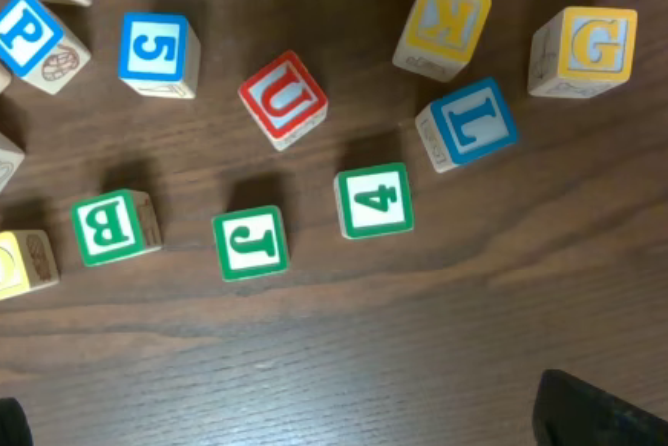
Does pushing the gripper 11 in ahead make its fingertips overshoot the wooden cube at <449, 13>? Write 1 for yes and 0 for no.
1
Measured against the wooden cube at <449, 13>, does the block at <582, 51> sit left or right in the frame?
right
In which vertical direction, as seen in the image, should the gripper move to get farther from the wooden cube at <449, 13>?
down
